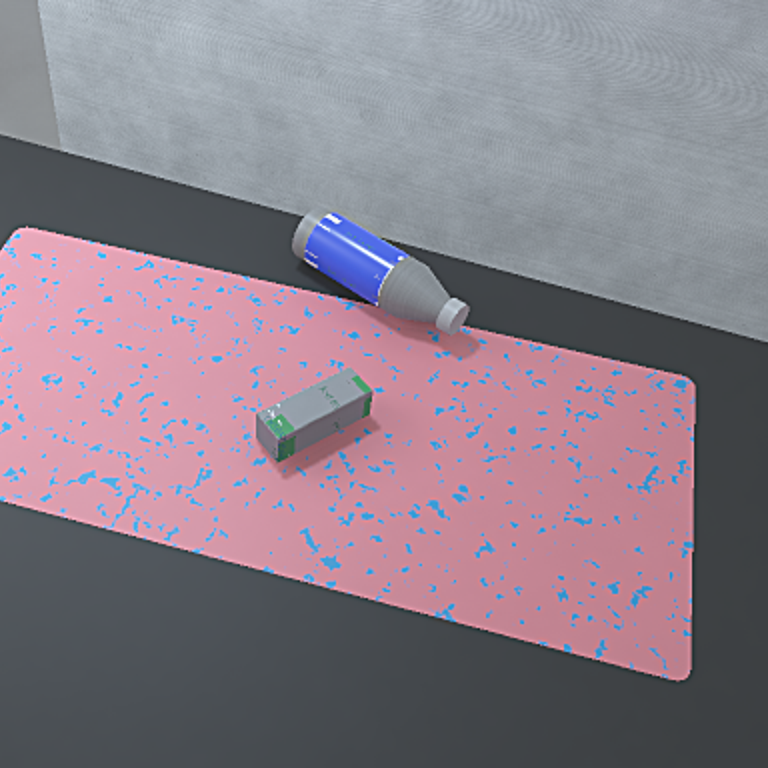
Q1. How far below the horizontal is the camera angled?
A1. 48 deg

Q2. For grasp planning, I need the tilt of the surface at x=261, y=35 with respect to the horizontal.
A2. 90 deg

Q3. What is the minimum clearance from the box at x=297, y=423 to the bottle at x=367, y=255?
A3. 8 centimeters

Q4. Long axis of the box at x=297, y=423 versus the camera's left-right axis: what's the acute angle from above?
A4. 38 deg

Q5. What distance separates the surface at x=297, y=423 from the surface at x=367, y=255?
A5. 19 centimeters

